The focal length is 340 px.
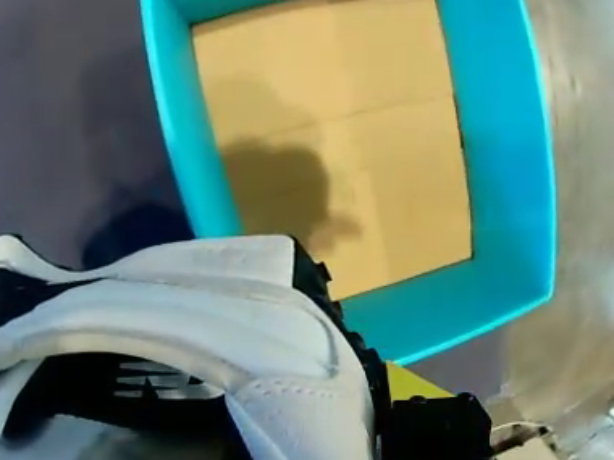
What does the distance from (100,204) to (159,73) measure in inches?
8.80

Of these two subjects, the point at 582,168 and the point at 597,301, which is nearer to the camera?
the point at 582,168

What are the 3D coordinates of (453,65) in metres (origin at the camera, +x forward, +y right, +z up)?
(0.330, 0.160, 0.191)

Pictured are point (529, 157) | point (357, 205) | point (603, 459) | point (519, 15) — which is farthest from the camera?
point (603, 459)

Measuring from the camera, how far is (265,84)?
33.2cm

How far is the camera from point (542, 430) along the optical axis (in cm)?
175.6

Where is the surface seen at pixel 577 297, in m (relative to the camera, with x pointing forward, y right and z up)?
(1.467, 1.532, -0.391)

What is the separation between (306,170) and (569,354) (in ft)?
7.379

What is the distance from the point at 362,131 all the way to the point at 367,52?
0.090 metres

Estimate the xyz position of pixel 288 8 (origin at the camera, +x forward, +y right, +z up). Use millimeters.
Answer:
(310, -29, 236)

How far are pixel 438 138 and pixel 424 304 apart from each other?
19.1 cm

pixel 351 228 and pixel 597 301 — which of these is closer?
pixel 351 228

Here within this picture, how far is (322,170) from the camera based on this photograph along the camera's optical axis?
363mm

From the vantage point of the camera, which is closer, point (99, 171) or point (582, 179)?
point (99, 171)

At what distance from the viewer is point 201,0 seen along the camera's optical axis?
253 mm

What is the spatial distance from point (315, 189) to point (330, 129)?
0.218 feet

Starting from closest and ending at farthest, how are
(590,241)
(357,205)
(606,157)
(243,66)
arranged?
1. (243,66)
2. (357,205)
3. (606,157)
4. (590,241)

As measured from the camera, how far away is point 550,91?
1.129 meters

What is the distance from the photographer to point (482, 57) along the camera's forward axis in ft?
0.911

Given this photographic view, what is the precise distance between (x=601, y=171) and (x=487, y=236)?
1.614 m

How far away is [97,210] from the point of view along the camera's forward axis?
35.5 centimetres

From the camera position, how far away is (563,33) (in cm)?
104.8

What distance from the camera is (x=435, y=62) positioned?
335 millimetres
